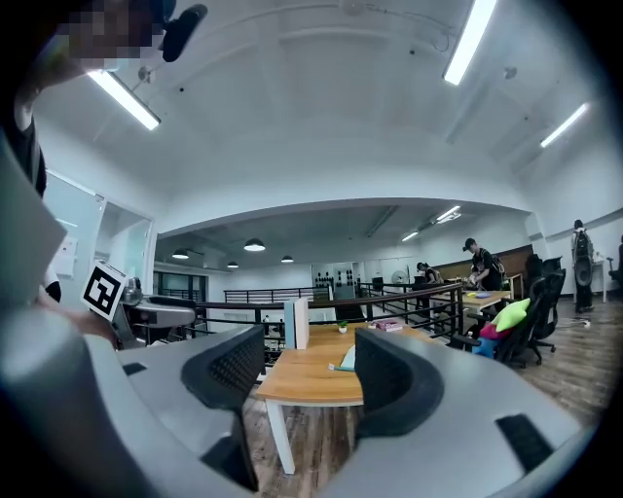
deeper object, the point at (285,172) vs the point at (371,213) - the point at (371,213)
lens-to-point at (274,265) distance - 6.34 m
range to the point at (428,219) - 4.18 m
